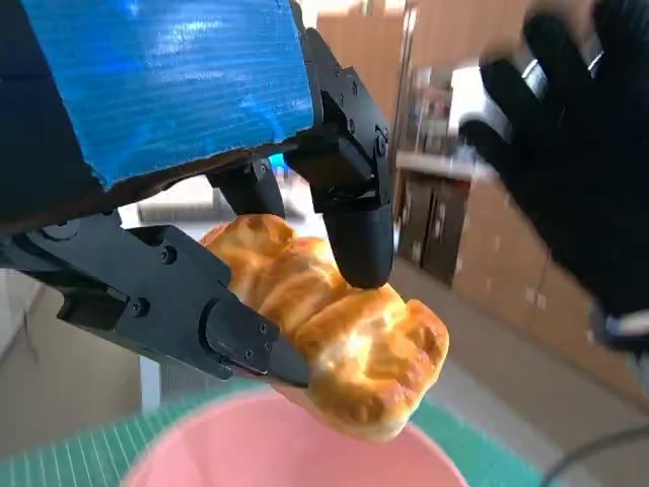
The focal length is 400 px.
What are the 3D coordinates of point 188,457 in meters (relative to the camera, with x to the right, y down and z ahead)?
(-0.086, 0.134, 0.250)

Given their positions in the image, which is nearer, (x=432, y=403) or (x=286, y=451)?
(x=286, y=451)

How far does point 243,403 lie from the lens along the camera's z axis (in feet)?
0.92

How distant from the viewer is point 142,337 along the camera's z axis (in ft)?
0.28

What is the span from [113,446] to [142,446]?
0.086ft

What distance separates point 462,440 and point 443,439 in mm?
20

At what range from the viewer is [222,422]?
0.27 meters

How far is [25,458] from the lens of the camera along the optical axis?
34.2cm

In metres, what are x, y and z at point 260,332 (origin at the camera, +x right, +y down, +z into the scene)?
(-0.019, 0.026, 0.120)

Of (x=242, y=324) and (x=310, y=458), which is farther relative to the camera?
(x=310, y=458)

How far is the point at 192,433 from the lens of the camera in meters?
0.26

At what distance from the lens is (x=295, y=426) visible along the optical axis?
11.39 inches

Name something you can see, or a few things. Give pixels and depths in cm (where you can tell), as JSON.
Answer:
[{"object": "bread", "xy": [345, 340]}, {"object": "pink bowl", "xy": [234, 450], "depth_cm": 27.2}]

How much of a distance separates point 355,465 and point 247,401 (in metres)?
0.09

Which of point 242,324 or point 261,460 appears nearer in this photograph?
point 242,324

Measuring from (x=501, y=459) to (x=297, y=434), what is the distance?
0.760 ft

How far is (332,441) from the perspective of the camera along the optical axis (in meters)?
0.28

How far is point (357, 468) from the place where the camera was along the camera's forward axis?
0.898ft
